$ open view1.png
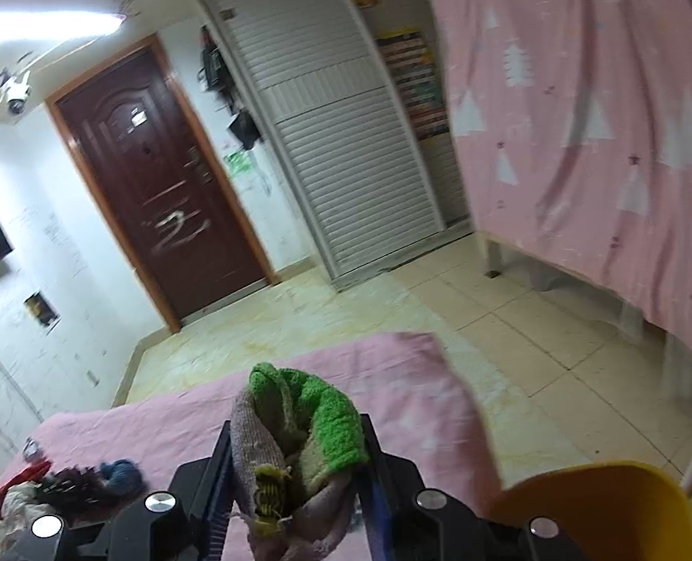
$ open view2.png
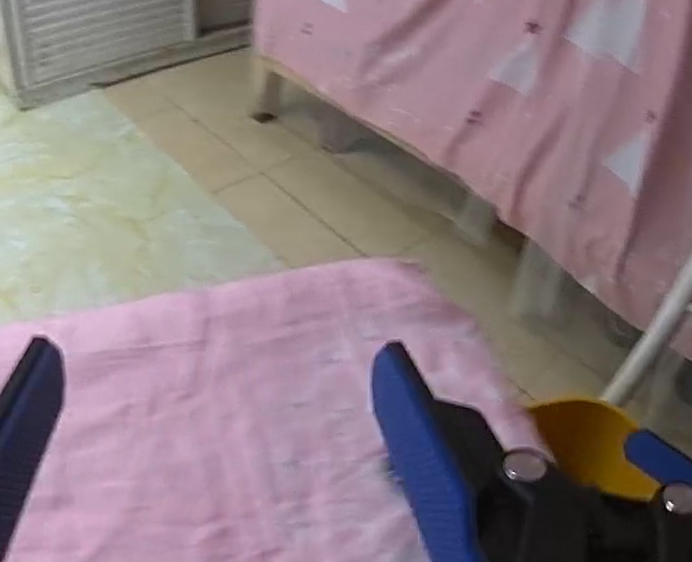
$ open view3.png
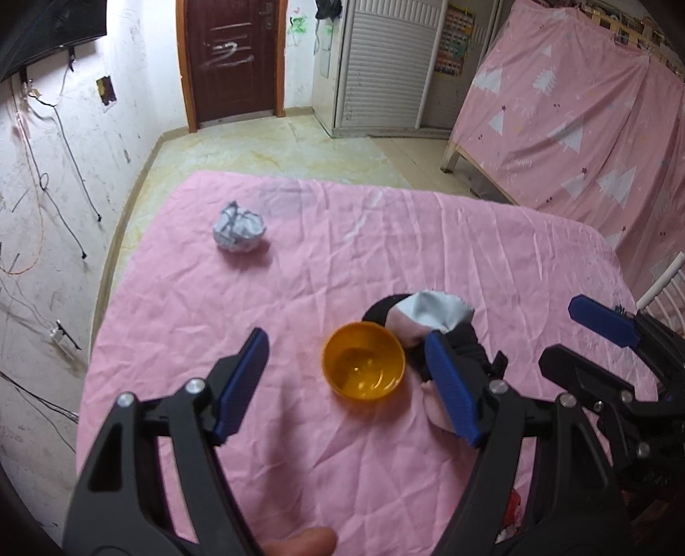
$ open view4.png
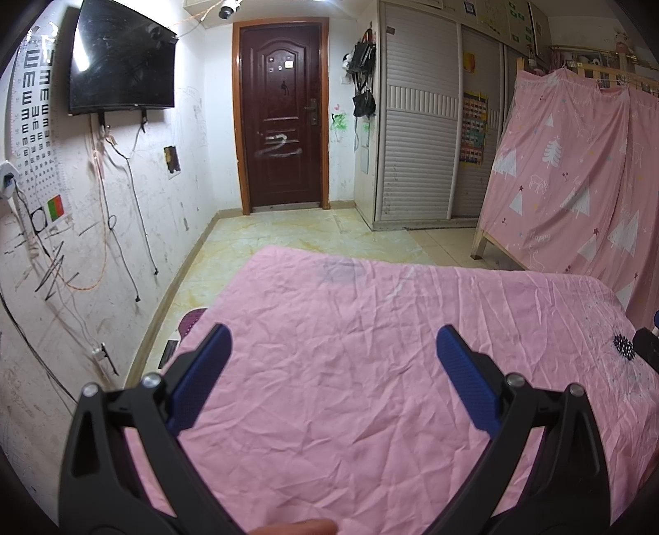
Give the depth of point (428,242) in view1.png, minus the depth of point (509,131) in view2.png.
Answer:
101cm
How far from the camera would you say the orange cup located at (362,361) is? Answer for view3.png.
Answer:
~14cm
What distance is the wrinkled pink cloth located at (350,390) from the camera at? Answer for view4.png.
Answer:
~17cm
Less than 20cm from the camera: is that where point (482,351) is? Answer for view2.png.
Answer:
no
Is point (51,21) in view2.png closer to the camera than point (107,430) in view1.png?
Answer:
no
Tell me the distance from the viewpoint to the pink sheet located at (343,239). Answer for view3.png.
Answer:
~20cm
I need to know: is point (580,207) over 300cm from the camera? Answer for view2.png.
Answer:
no
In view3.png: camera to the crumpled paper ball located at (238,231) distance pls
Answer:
~16cm
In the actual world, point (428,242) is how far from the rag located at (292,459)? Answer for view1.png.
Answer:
~232cm
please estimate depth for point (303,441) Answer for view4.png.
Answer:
~13cm
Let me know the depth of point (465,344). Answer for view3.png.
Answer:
~12cm
